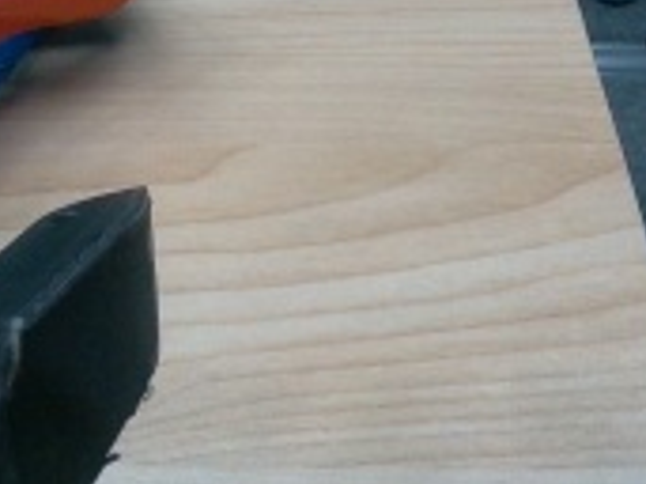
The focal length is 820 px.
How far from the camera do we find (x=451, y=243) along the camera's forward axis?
0.17m

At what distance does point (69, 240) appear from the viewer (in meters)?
0.08

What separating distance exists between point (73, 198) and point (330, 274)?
65 millimetres

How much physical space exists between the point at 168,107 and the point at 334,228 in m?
0.07

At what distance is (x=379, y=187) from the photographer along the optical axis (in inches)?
7.38

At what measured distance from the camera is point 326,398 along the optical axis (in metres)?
0.15

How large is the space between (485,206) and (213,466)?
0.265 feet

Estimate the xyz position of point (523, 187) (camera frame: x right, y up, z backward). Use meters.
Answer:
(0.046, 0.013, -0.184)

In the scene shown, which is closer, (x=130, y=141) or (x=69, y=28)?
(x=130, y=141)

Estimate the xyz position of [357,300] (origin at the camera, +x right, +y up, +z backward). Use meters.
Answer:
(0.007, -0.011, -0.164)

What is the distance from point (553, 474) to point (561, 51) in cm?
13.0

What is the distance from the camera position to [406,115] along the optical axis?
206 mm

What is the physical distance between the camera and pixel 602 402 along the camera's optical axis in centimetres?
14.3

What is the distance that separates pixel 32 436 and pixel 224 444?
7.6 centimetres

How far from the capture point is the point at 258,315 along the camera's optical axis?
0.16 meters

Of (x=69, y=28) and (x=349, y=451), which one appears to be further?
(x=69, y=28)

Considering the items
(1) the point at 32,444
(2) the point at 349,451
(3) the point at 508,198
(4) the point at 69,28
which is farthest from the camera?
(4) the point at 69,28

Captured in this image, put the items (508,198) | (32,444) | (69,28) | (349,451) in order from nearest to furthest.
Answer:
1. (32,444)
2. (349,451)
3. (508,198)
4. (69,28)

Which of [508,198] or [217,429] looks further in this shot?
[508,198]

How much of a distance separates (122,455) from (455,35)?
0.484 ft

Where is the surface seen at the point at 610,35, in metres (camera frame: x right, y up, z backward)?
(0.471, 0.337, -1.296)

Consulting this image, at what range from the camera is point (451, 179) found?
0.614ft

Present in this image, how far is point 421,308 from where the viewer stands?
16.1 centimetres
